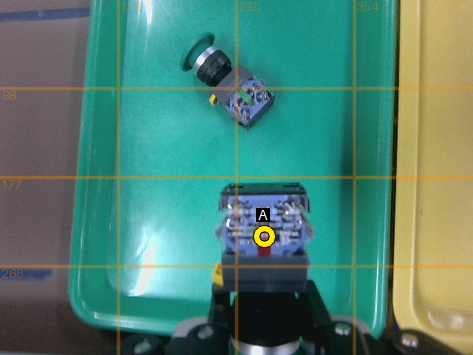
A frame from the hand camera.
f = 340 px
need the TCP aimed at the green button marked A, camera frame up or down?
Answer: up
